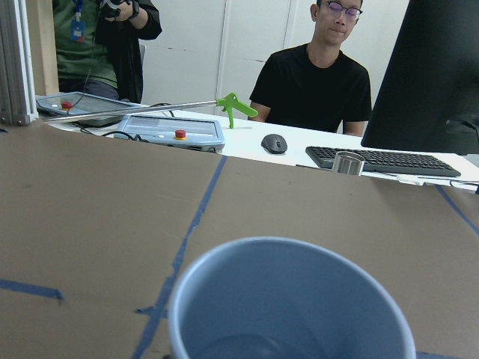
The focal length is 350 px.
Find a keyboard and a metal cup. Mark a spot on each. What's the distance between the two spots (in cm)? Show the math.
Keyboard: at (379, 161), depth ≈ 101.0 cm
Metal cup: at (348, 162), depth ≈ 67.7 cm
Offset across the image ≈ 19.7 cm
Depth offset = 101.0 - 67.7 = 33.3 cm
Distance = √(offset across the image² + depth offset²) = √(19.7² + 33.3²) = 38.7 cm
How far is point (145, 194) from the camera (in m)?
0.48
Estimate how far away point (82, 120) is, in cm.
98.3
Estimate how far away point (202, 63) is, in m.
2.42
